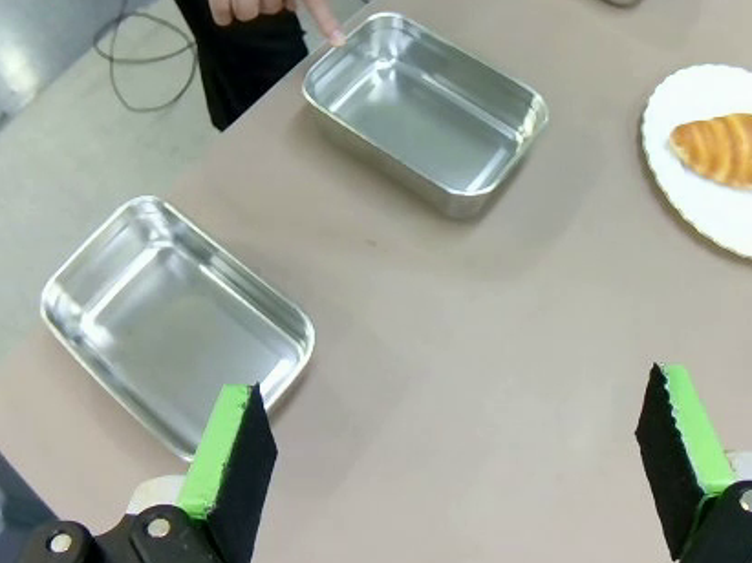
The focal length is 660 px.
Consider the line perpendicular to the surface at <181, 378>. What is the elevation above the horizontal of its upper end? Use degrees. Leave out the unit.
90
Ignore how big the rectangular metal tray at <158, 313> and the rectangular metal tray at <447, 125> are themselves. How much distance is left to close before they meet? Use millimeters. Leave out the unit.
126
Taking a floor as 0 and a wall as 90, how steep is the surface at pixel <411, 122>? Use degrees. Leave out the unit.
1
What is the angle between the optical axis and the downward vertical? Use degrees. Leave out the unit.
23
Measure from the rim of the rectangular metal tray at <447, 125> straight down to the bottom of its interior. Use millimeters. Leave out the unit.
48
